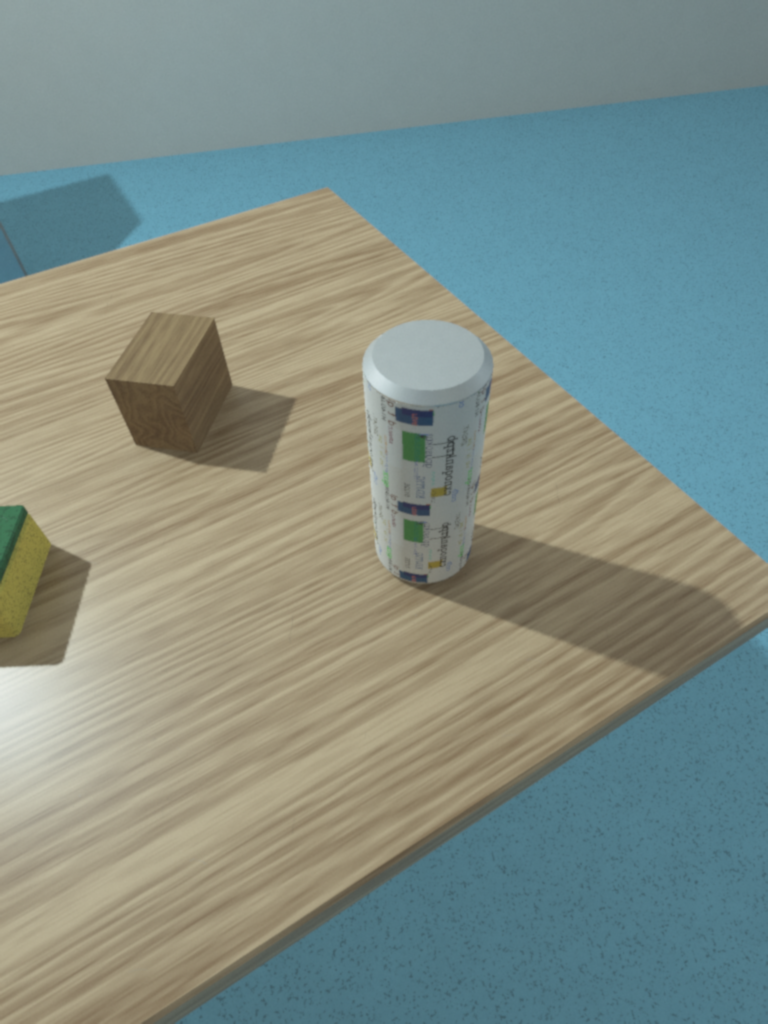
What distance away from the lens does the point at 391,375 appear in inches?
9.99

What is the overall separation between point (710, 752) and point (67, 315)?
3.460 ft

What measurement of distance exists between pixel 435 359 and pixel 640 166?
2.47m

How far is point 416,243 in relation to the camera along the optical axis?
199.4 centimetres

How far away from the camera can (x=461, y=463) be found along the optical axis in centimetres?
27.9

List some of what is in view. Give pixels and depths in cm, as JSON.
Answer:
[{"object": "block", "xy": [171, 381], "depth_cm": 37.8}]

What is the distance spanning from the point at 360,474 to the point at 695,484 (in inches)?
45.85

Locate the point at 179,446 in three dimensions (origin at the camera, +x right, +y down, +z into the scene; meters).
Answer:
(-0.131, -0.042, 0.417)

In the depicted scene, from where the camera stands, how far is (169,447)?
420mm

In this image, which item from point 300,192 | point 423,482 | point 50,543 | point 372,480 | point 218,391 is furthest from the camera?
point 300,192

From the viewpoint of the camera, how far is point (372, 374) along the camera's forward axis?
10.13 inches

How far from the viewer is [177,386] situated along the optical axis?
0.38 meters

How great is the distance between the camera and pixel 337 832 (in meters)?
0.28

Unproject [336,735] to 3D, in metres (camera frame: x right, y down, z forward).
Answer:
(-0.022, 0.103, 0.301)

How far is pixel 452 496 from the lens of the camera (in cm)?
29.4

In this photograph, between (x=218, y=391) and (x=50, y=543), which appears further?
(x=218, y=391)

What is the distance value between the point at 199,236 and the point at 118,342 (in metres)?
0.16

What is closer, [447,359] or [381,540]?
[447,359]
